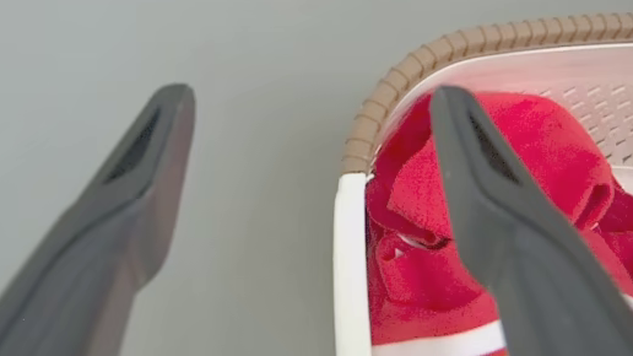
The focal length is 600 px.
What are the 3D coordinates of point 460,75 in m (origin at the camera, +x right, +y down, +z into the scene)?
(0.056, -0.040, 0.232)

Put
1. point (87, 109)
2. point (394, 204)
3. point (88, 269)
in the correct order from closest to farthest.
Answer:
1. point (88, 269)
2. point (394, 204)
3. point (87, 109)

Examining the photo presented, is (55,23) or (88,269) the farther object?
(55,23)

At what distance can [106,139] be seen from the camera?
33.9 cm

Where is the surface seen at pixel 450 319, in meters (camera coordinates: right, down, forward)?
(0.049, 0.051, 0.234)

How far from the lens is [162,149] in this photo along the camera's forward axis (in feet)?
0.295

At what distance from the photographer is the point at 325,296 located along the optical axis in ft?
1.106

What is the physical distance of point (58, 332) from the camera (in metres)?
0.069

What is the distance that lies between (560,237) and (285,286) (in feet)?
0.875

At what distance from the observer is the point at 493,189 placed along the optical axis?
0.275 feet

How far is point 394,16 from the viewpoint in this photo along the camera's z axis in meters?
0.380

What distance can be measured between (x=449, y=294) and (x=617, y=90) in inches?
5.36

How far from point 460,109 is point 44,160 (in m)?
0.292

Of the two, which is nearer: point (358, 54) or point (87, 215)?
point (87, 215)

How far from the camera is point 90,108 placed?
342 mm

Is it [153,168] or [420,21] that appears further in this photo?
[420,21]

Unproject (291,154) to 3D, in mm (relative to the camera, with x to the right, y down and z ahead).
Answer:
(-15, -15, 351)

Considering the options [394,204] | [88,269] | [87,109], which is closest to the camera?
[88,269]

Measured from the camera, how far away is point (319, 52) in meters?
0.368

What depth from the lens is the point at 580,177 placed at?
9.52 inches

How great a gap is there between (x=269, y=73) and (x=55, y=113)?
4.98 inches

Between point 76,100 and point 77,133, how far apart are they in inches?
0.80

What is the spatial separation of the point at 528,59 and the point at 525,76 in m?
0.015
